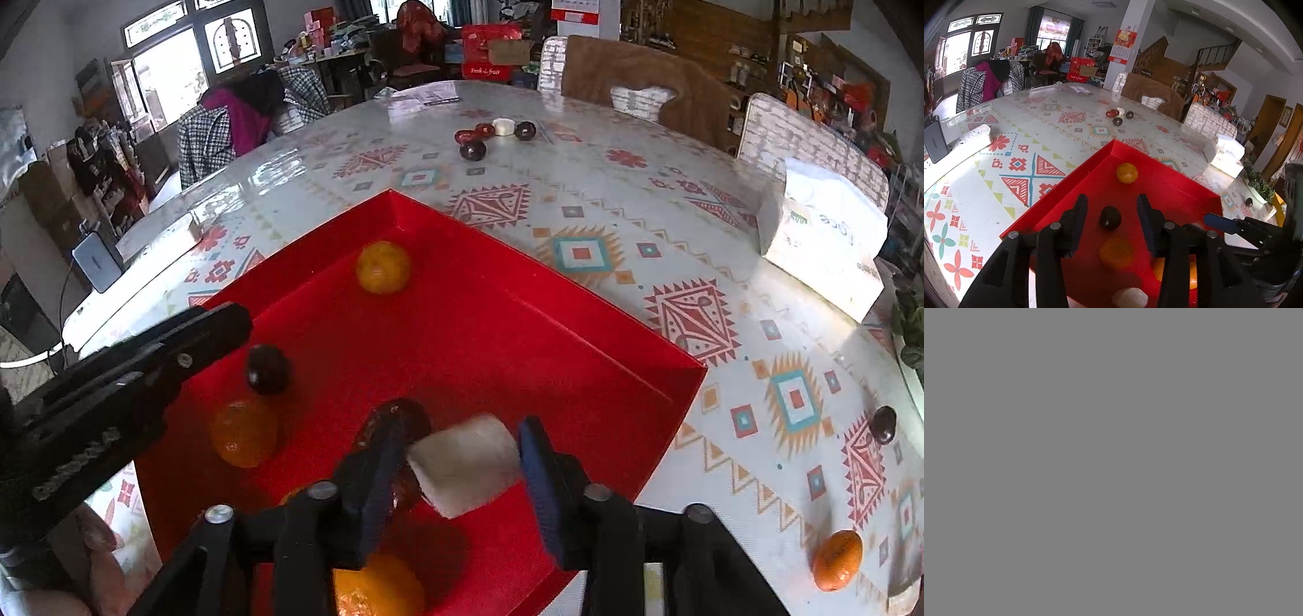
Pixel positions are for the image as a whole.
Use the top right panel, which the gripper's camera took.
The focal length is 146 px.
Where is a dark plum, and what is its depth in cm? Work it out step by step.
Position in the image: (1110, 217)
Edges: (1099, 215), (1121, 222)
Size in the image = √((1121 − 1099)² + (222 − 215)²) = 23 px
True size ≈ 2.5 cm
Distance from the camera = focal length × true size ÷ size in the image = 146 × 2.5 ÷ 23 = 15.9 cm
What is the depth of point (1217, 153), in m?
0.341
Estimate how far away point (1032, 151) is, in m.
0.224
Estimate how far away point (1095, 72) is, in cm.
224.2
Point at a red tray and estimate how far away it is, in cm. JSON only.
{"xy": [1173, 187], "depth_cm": 24.0}
